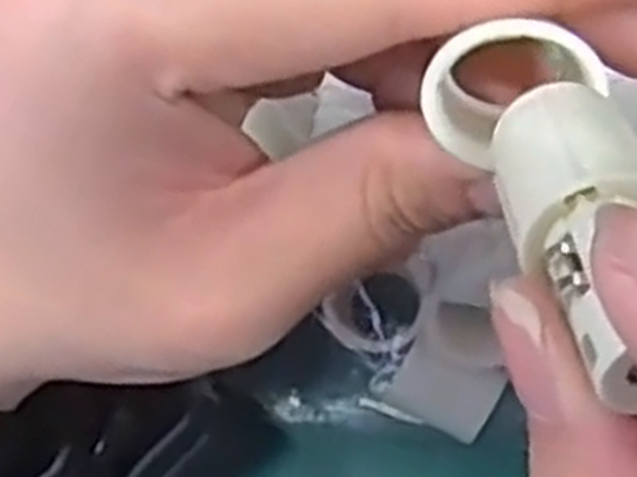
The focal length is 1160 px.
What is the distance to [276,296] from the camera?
0.590 ft

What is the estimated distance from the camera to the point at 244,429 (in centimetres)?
27.0

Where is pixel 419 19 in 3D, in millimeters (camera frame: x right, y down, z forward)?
(13, -29, 153)

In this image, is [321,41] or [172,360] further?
[172,360]

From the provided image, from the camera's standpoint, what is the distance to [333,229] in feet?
0.58

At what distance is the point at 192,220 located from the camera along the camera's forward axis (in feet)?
0.57

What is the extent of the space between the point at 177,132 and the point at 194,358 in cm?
4.0

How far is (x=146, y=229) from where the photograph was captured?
0.567 ft

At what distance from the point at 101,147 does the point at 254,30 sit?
27 mm

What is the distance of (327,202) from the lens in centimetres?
17.6

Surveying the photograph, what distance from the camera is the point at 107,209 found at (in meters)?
0.17

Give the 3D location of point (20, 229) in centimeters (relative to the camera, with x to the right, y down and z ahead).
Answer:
(-4.4, -0.1, 17.7)

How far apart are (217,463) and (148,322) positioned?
9.6cm

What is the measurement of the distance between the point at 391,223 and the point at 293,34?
3.5 centimetres

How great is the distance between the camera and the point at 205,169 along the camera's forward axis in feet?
0.57

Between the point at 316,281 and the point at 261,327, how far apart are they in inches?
0.46

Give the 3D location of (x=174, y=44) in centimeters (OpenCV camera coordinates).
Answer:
(-1.9, -2.6, 15.5)

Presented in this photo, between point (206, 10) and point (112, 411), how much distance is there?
100 mm

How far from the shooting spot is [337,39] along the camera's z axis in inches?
6.18
